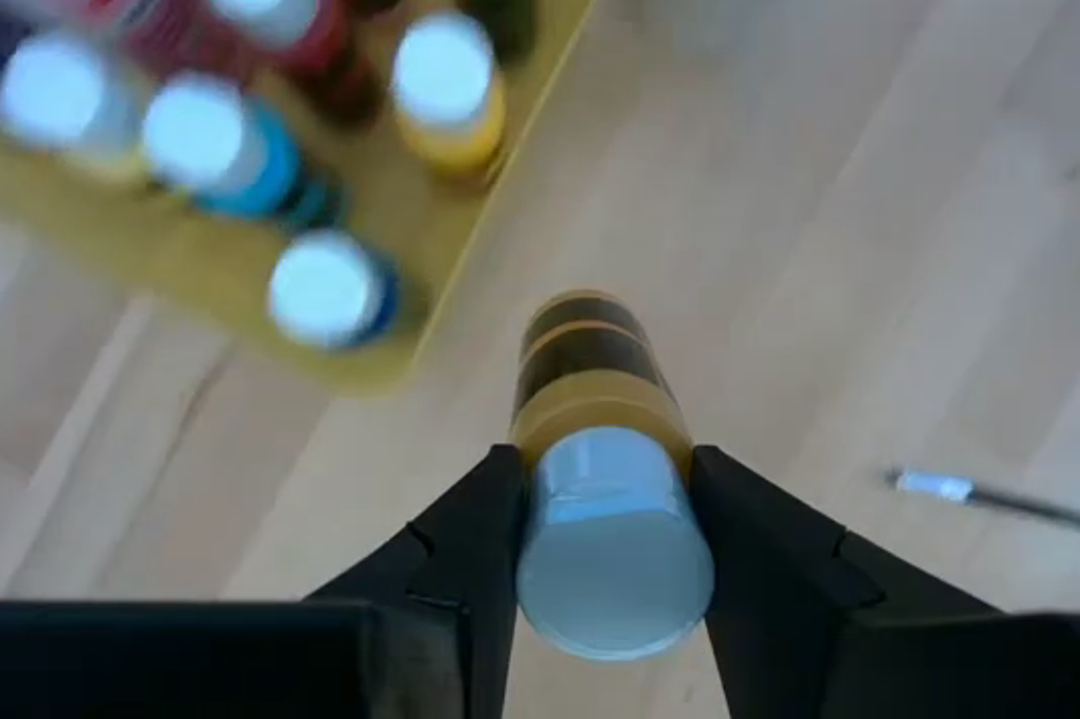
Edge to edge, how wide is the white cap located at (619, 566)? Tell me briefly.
Probably around 2.4 centimeters.
